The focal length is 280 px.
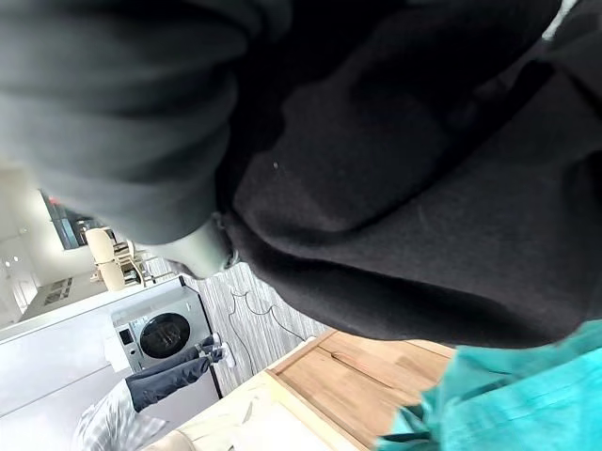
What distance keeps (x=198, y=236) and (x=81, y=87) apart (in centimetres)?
4.4

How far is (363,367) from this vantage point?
0.697 metres

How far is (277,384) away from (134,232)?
2.469ft

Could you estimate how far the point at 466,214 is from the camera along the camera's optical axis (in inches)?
2.69

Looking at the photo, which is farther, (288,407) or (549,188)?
(288,407)

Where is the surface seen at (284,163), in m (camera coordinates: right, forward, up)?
(-0.002, 0.072, 0.019)

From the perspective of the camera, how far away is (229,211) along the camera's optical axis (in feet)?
0.273

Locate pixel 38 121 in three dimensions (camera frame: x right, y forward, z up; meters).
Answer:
(-0.042, 0.046, 0.019)

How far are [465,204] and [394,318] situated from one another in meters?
0.035

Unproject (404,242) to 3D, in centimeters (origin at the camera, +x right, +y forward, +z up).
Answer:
(2.7, 7.0, -0.2)

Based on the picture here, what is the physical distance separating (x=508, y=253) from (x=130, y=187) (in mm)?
88

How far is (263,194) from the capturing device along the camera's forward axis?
77 millimetres

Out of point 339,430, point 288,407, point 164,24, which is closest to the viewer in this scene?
point 164,24

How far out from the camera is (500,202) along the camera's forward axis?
69 millimetres

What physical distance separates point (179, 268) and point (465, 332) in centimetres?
8.9

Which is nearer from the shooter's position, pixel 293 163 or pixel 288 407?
pixel 293 163

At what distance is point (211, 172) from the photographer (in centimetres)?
7.1

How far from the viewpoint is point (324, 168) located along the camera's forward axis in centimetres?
6.9

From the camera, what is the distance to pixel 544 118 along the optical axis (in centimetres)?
7.0

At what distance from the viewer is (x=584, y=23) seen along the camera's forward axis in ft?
0.237

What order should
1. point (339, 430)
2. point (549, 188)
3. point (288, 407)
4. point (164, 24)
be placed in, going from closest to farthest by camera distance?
point (164, 24)
point (549, 188)
point (339, 430)
point (288, 407)

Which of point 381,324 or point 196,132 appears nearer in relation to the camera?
point 196,132

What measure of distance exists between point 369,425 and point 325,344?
0.255 m
